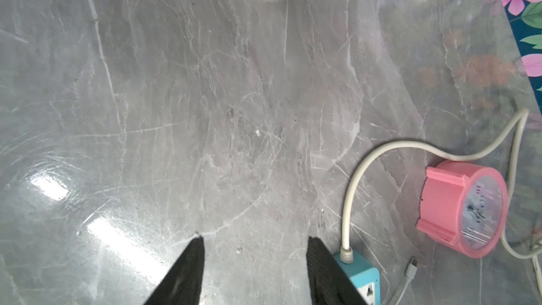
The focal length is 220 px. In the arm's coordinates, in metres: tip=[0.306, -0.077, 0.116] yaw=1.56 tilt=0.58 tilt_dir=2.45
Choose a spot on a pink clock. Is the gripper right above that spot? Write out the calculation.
Pink clock: at (464, 191)
Going straight down, the gripper lands at: (215, 183)
Offset right in the picture ~ 0.270 m
Offset up in the picture ~ -0.026 m
Picture right, in the arm's axes = (cos(yaw), sin(yaw)) = (cos(1.56), sin(1.56)) = (0.011, 1.000)
Picture up, in the arm's axes = (-sin(yaw), cos(yaw)) = (-1.000, 0.011)
Move = offset right * picture right + offset up * picture up = 0.270 * (0.011, 1.000) + (-0.026) * (-1.000, 0.011) = (0.029, 0.270) m
Goal = tip + move = (0.306, -0.077) + (0.029, 0.270) = (0.335, 0.193) m
Distance to move = sqrt(0.029**2 + 0.270**2) = 0.272 m
Lined up (within 0.02 m)? 0.272 >= 0.02, so no
